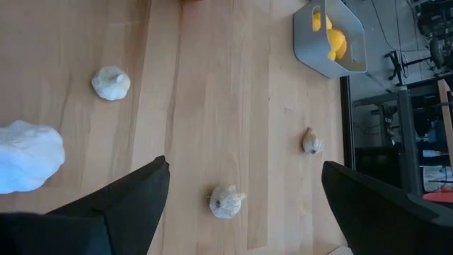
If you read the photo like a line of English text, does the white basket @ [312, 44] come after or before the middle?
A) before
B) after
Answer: B
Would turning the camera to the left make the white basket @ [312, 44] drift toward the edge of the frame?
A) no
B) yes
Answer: B
